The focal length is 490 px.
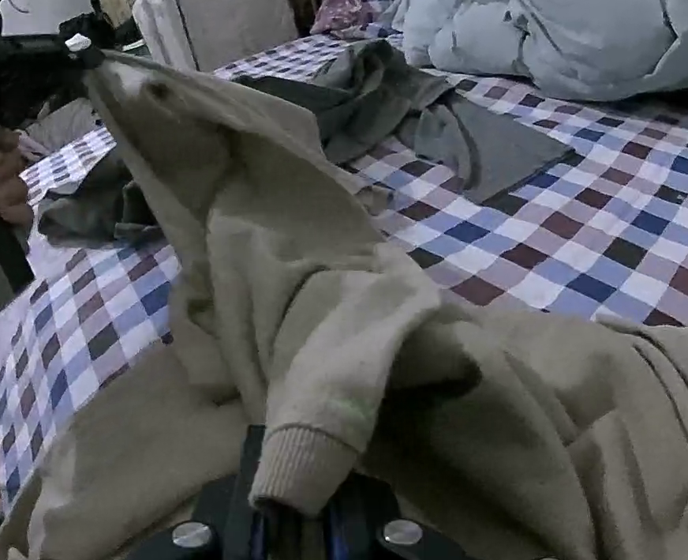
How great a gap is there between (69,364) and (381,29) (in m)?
0.877

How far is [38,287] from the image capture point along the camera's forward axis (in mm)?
384

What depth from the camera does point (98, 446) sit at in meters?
0.219

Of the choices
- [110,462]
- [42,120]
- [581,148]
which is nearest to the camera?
[110,462]

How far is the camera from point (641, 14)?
0.331 m

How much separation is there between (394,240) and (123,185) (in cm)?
22.6

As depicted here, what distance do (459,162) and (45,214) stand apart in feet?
1.275

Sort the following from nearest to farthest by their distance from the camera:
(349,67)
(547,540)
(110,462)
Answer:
(547,540) → (110,462) → (349,67)

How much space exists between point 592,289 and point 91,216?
390mm

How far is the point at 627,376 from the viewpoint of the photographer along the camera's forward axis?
136mm

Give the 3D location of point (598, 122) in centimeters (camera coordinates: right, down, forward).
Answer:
(25.1, -15.6, 41.2)

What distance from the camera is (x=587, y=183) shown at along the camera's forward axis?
1.103ft

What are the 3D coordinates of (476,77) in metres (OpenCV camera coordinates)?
(0.169, -0.252, 0.556)

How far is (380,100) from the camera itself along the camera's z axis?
1.583 feet

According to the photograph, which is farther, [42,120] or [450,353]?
[42,120]

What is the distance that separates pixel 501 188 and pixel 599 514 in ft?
0.902

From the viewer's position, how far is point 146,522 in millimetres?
174

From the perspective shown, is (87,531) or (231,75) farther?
(231,75)

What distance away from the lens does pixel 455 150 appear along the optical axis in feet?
1.353

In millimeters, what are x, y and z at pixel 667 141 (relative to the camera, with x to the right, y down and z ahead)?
(295, -129, 356)

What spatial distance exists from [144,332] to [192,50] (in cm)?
118.5

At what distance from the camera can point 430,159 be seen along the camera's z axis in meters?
0.412
